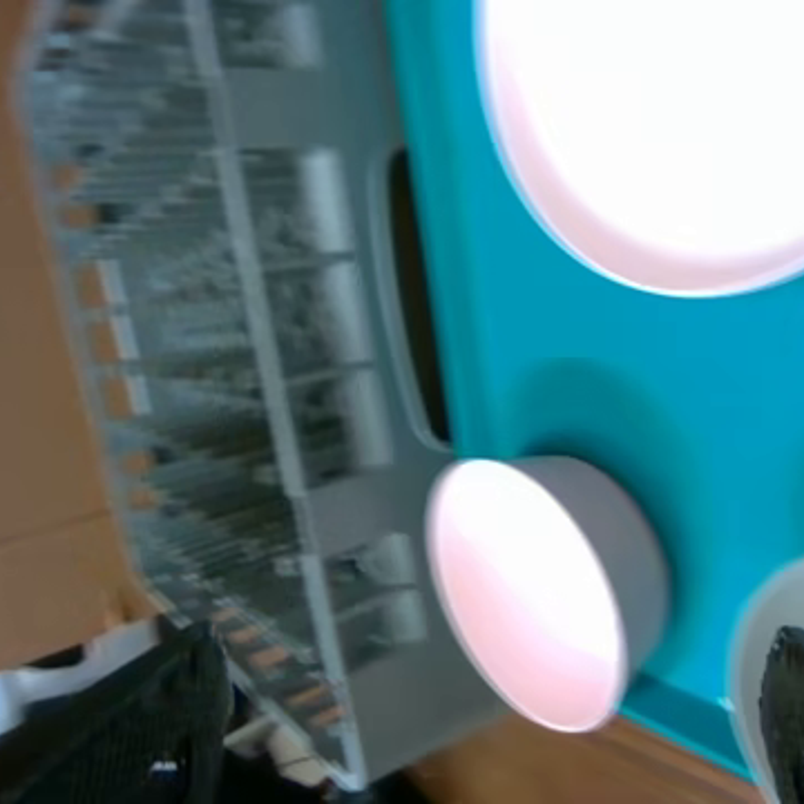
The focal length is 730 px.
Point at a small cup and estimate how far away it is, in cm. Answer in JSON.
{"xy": [546, 554], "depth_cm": 36.0}
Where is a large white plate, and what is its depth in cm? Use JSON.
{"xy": [724, 130], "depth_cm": 23.5}
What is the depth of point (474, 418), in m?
0.37
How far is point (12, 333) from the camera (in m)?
0.78
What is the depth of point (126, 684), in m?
0.07
